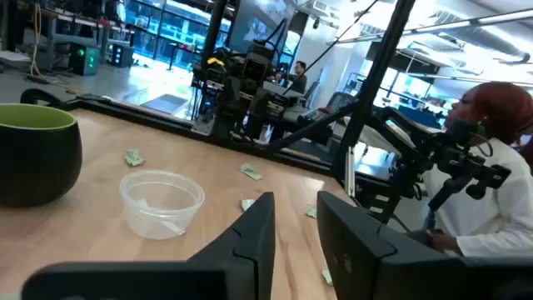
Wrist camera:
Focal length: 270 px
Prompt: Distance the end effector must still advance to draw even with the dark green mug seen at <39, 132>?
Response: About 0.181 m

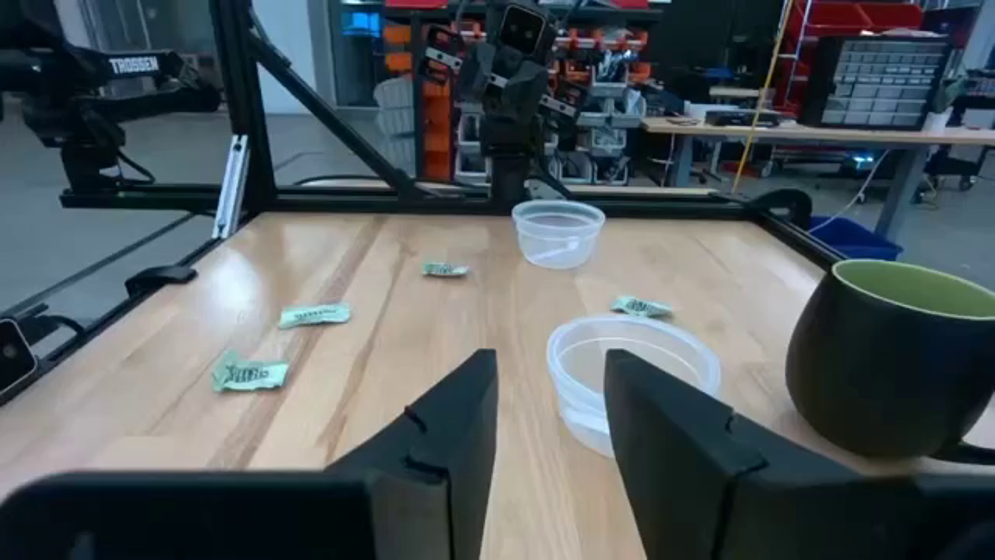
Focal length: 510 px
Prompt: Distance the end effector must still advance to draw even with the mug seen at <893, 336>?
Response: About 0.150 m

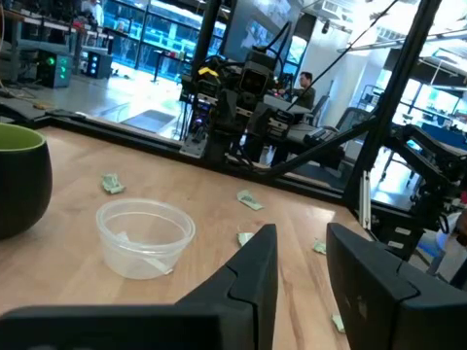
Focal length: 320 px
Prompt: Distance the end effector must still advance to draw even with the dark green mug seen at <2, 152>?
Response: About 0.182 m

